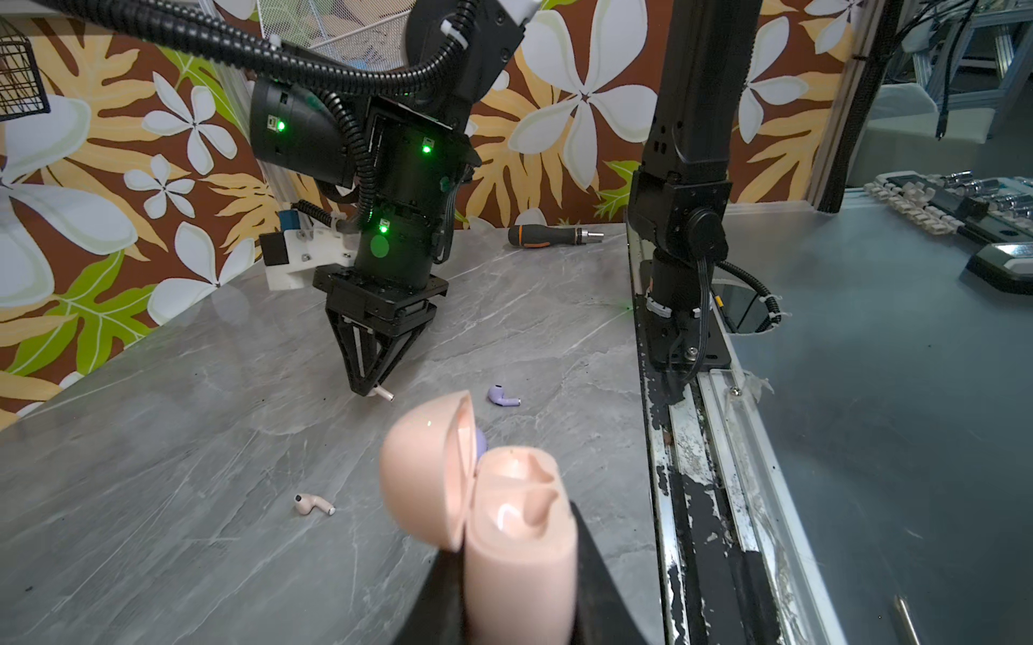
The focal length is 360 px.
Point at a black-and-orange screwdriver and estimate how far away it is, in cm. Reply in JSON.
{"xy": [532, 236], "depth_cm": 59.0}
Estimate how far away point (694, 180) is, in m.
0.30
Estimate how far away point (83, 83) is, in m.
0.50
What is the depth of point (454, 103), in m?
0.23
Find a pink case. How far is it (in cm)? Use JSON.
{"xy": [536, 583], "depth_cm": 5.7}
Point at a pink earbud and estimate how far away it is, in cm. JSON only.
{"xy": [303, 500], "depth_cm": 28.6}
